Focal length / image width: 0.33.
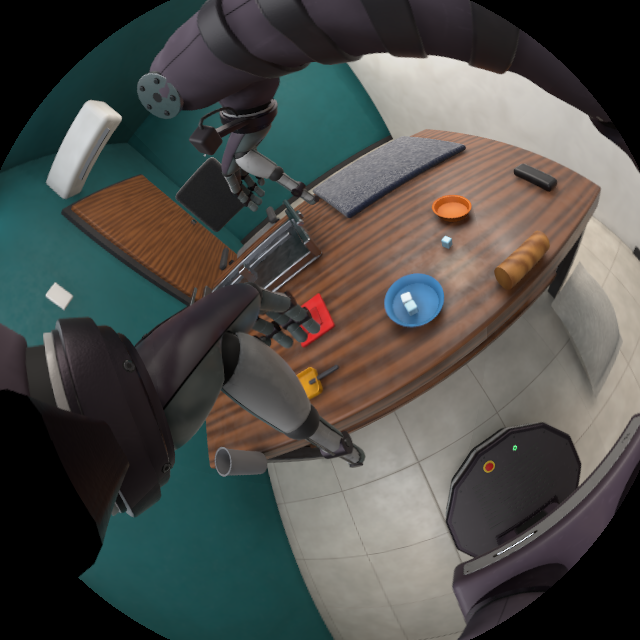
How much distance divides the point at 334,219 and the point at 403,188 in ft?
1.044

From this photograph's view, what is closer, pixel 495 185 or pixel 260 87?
pixel 260 87

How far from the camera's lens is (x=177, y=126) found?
1.735m

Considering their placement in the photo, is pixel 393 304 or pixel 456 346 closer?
pixel 456 346

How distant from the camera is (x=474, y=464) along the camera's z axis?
0.509m

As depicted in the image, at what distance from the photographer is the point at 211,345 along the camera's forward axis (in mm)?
69

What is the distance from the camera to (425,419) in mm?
911

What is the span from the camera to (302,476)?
1.091 m

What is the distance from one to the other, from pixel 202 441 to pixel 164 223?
2.085m

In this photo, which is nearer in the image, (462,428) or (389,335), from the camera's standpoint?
(389,335)

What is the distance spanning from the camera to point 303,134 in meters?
2.517

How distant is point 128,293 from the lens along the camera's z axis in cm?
104.4

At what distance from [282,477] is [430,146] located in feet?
6.937

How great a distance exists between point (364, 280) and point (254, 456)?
0.556 m

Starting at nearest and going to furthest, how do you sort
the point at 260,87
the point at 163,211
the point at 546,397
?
the point at 260,87 < the point at 546,397 < the point at 163,211

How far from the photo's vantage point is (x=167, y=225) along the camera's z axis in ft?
5.561

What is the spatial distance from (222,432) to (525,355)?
4.633ft

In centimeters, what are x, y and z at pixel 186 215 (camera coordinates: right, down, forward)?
(-172.9, -135.4, 215.0)

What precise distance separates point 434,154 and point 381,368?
93.8cm

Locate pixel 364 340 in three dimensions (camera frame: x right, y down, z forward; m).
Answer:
(0.104, 0.048, 0.490)

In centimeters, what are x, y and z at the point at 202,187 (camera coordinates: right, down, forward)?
(-95.4, -107.6, 131.1)

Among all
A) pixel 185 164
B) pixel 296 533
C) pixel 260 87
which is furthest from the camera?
pixel 185 164

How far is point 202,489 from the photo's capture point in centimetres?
76.2
